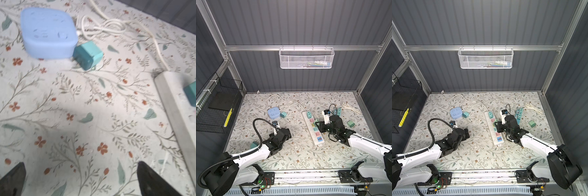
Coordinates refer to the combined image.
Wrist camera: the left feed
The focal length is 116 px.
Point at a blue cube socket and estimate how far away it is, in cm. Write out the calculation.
Location: (48, 33)
Opposite edges: (21, 33), (77, 33)
Span in the image = 77 - 21 = 56 px
Real span ≈ 9.6 cm
Distance = focal length × real span / span in the image = 116 × 9.6 / 56 = 19.9 cm
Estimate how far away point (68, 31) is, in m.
0.218
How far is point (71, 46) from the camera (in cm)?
20.9
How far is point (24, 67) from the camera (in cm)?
20.0
